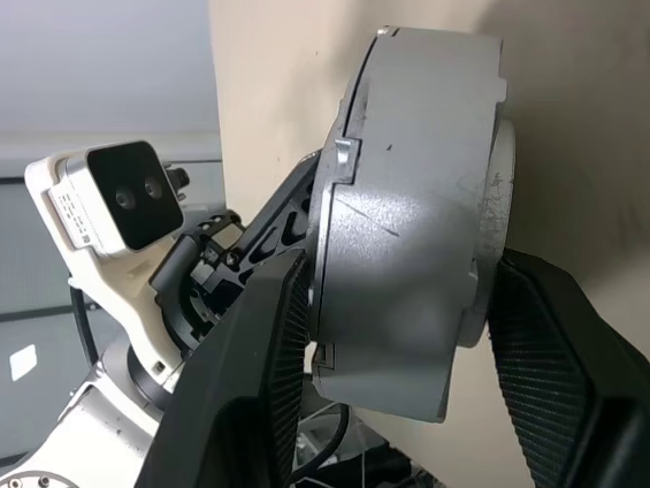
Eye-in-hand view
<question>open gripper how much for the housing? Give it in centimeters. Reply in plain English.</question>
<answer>roughly 3.7 centimeters</answer>
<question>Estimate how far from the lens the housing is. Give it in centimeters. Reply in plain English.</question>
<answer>The camera is 8.1 centimeters from the housing.</answer>
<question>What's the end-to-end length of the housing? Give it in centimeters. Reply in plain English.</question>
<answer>I make the housing about 8.1 centimeters.</answer>
